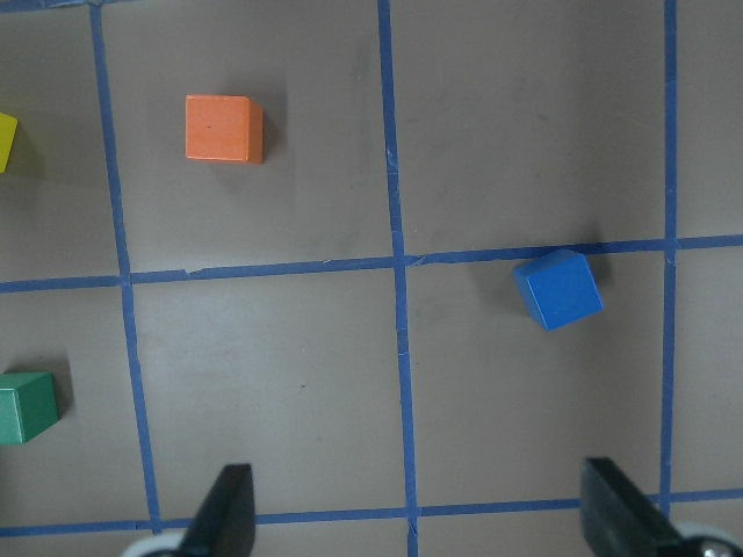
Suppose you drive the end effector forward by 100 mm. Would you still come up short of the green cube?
yes
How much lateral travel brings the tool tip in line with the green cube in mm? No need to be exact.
left 310 mm
